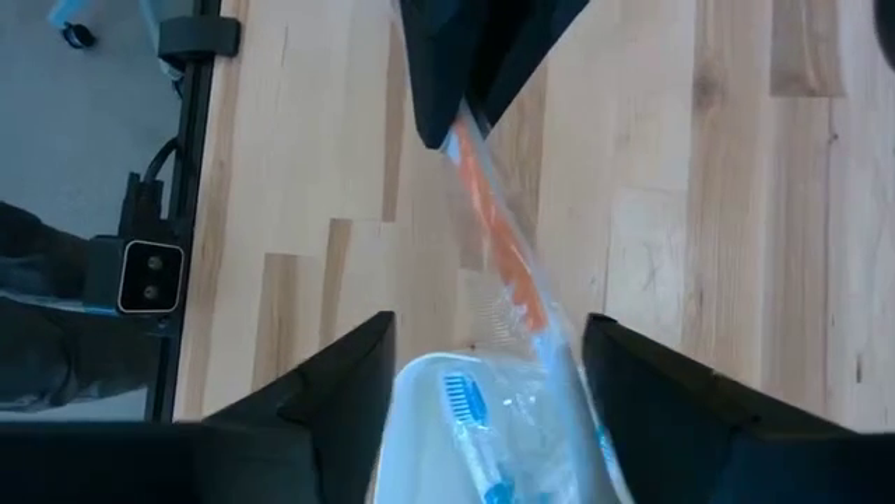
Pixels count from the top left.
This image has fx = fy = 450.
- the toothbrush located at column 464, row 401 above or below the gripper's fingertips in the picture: below
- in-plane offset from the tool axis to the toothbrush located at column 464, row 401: 0.002 m left and 0.093 m down
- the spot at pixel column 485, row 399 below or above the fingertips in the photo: below
